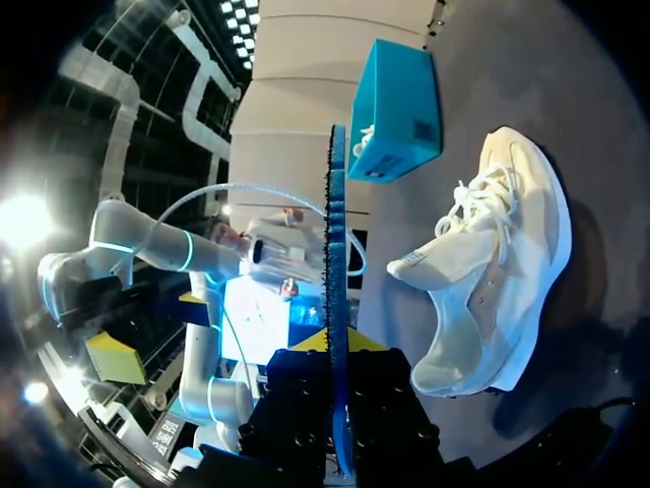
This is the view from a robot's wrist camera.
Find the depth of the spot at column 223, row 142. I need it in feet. 17.4 feet
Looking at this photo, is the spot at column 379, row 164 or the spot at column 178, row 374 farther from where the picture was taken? the spot at column 178, row 374
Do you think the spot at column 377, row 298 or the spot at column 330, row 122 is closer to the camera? the spot at column 377, row 298
